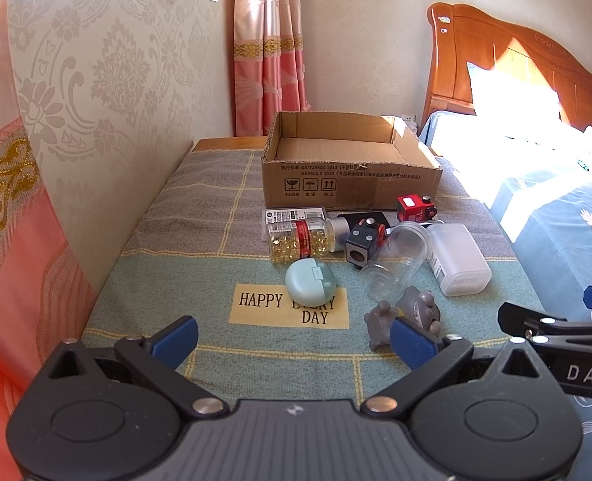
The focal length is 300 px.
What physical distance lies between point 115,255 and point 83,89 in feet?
0.72

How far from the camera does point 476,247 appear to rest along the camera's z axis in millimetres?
308

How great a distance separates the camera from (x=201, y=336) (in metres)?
0.27

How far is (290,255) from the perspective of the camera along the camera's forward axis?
12.93 inches

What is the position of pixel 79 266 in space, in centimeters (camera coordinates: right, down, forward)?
(-24.0, 2.7, 26.2)

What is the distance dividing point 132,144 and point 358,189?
0.33 meters

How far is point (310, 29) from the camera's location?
1.21m

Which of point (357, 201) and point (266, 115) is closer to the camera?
point (357, 201)

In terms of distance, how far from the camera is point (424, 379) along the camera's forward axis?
6.8 centimetres

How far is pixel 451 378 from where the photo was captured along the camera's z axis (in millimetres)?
72

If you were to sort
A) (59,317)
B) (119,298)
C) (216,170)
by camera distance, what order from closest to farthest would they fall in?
(59,317) < (119,298) < (216,170)

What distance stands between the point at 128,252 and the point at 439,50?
5.035ft

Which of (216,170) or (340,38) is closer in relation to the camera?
(216,170)

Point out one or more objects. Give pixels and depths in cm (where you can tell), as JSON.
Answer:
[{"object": "open cardboard box", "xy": [350, 181], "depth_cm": 38.6}, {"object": "grey figurine", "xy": [411, 314]}, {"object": "capsule bottle", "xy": [302, 239], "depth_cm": 31.9}, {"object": "clear jar", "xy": [397, 258]}, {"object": "mint green case", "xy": [310, 282], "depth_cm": 29.5}, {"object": "papered wall", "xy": [120, 82], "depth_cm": 30.6}]

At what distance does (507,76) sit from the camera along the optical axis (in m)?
1.10

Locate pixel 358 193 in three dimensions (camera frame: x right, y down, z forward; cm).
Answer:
(8.6, -6.5, 39.9)

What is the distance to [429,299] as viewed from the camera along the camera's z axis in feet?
0.81

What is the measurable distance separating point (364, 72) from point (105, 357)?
165.0 cm
